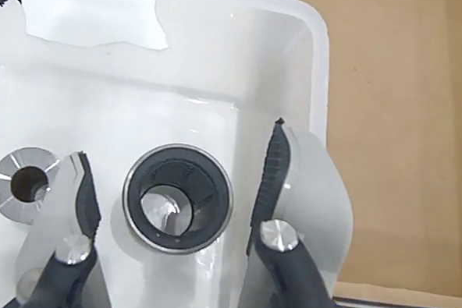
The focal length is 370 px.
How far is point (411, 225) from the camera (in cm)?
25.9
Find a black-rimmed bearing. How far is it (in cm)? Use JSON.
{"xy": [175, 193], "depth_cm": 20.7}
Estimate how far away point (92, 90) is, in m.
0.253
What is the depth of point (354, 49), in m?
0.289
